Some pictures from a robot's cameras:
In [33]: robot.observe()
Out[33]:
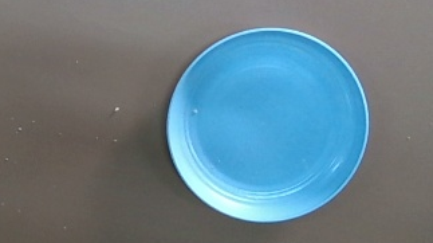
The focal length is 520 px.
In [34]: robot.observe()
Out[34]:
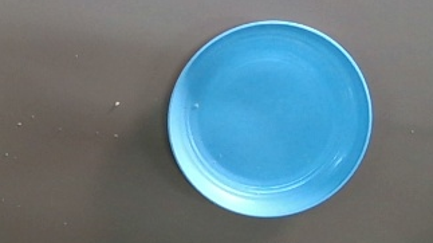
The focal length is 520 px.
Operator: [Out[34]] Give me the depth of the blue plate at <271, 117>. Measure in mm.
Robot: 528 mm.
